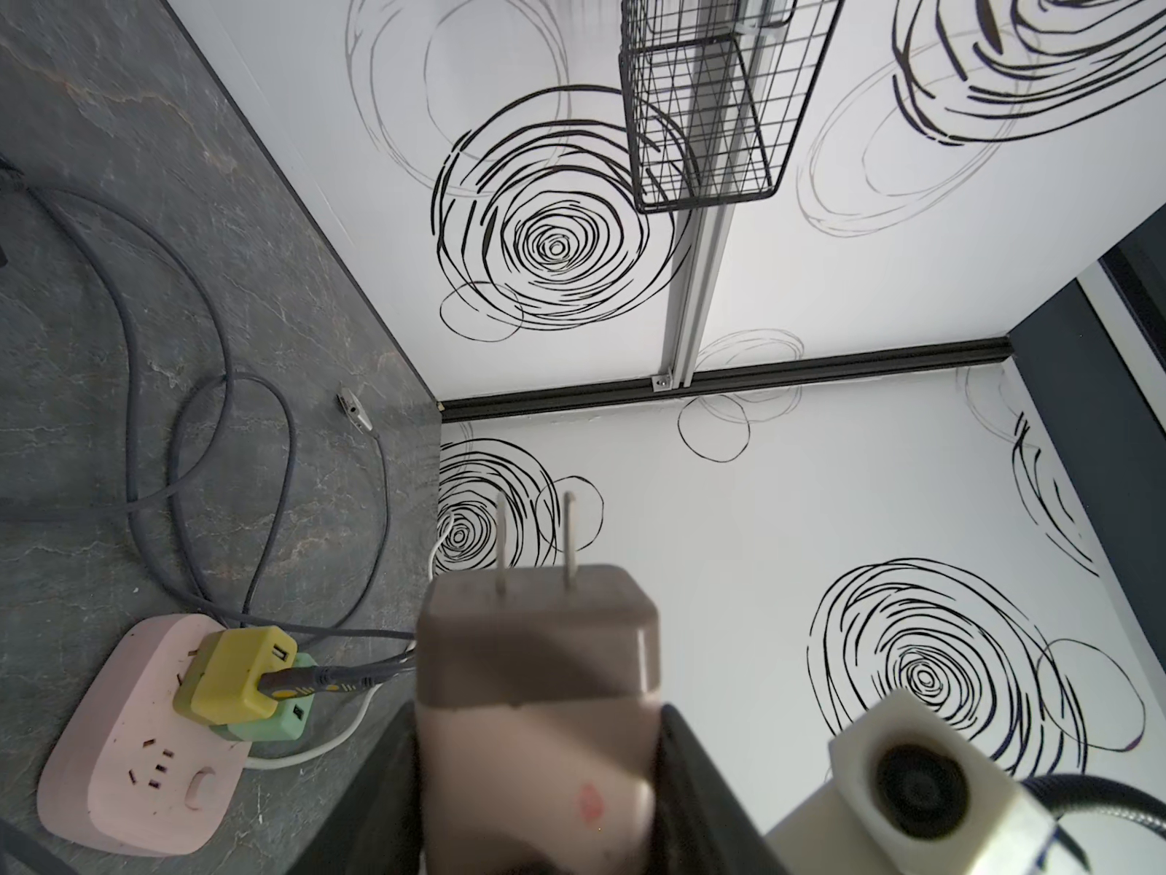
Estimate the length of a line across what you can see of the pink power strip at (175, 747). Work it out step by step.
Real span ≈ 9.7 cm
Opposite edges: (82, 701), (238, 779)
Apparent span = √((238 - 82)² + (779 - 701)²) = 174 px
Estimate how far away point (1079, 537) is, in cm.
69.8
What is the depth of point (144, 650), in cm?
24.9
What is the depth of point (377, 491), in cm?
57.2
